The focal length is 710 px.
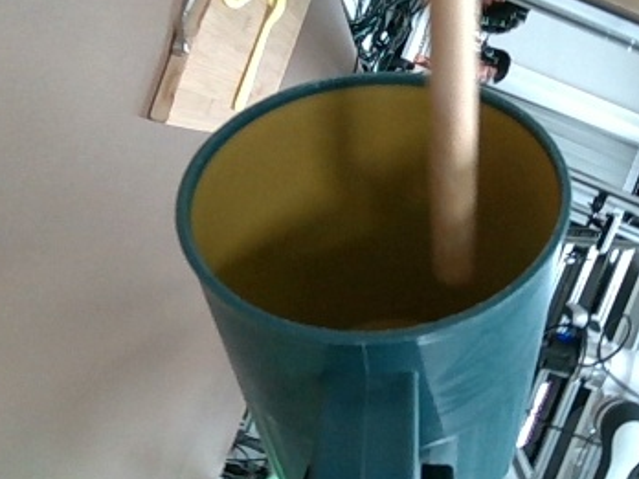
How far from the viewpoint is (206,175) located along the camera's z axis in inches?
5.99

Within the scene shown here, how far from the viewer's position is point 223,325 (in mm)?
142

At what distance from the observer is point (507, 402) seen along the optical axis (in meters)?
0.148

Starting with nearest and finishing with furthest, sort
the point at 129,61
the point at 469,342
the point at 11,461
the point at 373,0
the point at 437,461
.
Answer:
the point at 469,342
the point at 437,461
the point at 129,61
the point at 11,461
the point at 373,0

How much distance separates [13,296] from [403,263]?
1.422 feet

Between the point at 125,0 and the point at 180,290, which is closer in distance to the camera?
the point at 125,0

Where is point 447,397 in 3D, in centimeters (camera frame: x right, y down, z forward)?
(2.4, 3.0, 13.4)

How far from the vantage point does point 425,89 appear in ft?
0.554

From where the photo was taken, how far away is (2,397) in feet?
1.990

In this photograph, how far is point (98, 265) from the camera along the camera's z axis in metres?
0.679

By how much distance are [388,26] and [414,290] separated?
4.636 feet

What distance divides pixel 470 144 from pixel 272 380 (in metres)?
0.065

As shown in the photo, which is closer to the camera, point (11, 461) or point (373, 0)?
point (11, 461)

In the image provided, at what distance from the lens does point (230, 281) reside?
0.557ft

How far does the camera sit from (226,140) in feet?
0.514

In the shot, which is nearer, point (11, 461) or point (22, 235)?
point (22, 235)

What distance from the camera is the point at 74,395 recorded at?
29.55 inches

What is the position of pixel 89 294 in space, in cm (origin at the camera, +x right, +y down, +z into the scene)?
(-20.7, 5.0, 68.4)

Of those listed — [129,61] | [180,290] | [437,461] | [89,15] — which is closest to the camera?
[437,461]

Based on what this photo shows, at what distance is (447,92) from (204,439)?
4.865 feet

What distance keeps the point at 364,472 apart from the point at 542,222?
0.233 feet

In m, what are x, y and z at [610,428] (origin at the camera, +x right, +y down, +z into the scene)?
(0.473, 0.309, 1.106)

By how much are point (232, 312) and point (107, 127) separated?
0.493 meters
